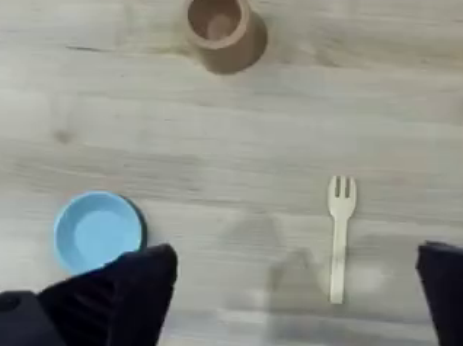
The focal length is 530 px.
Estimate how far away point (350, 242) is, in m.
0.472
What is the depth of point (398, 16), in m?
0.487
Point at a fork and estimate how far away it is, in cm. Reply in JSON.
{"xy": [339, 234], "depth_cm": 47.1}
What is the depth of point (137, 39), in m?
0.493
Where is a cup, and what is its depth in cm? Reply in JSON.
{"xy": [220, 21], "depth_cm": 46.7}
